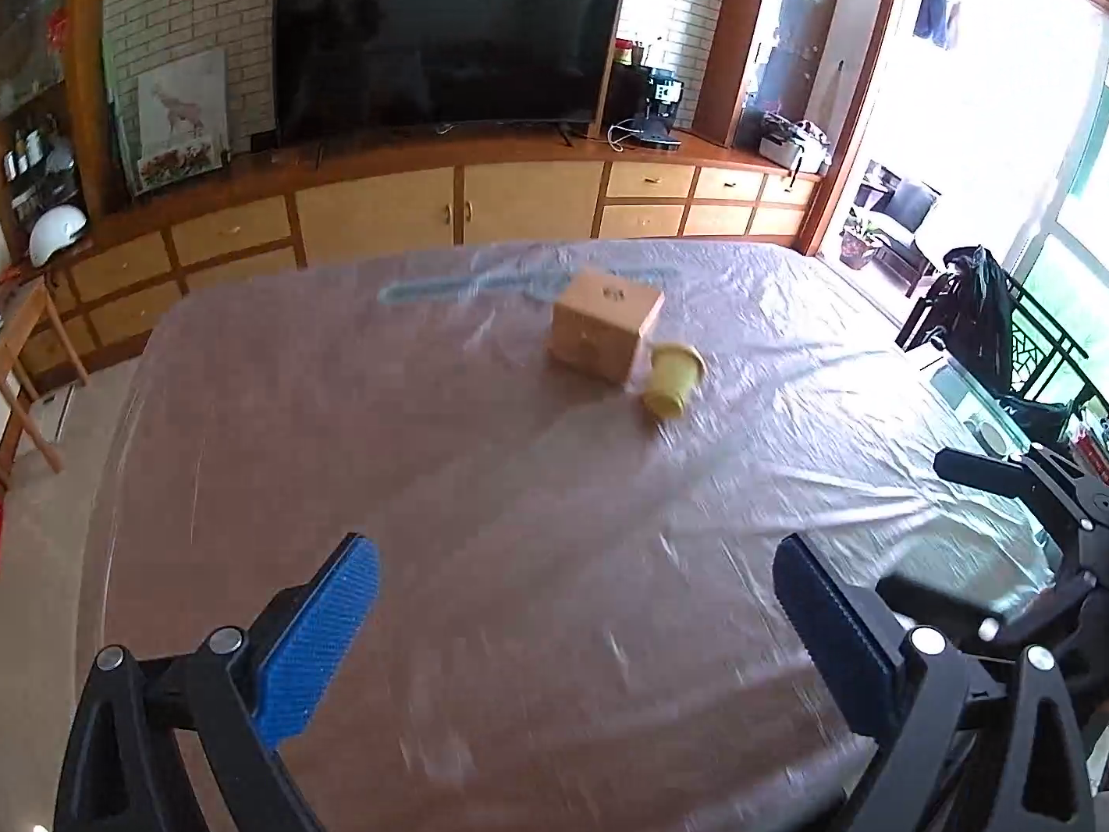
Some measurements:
- sensor-to-yellow cup distance: 11.3in
- 3D distance between the cardboard box located at (606, 335) and the plastic-covered tabletop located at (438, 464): 4.8in
- the yellow cup end-to-end length: 2.1in
- more distant of the cardboard box / the plastic-covered tabletop: the cardboard box
